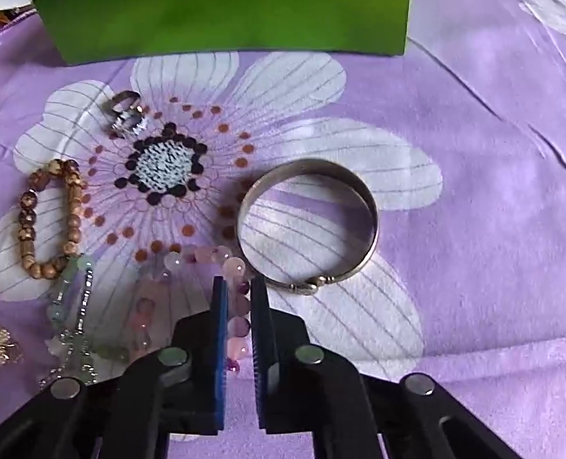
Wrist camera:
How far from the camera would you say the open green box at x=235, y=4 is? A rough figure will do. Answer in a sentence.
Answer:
The estimated depth of the open green box at x=235, y=4 from the camera is 7 in.
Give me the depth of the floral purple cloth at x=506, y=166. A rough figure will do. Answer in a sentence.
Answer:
From the lens, the floral purple cloth at x=506, y=166 is about 6 in away.
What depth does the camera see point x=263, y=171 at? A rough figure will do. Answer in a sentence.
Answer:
Along the camera's viewing axis, point x=263, y=171 is 7 in out.
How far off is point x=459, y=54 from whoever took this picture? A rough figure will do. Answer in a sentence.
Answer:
Relative to the camera, point x=459, y=54 sits at a depth of 8 in.
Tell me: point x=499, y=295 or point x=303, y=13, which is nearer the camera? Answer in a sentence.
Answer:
Out of point x=499, y=295 and point x=303, y=13, closest to the camera is point x=499, y=295.
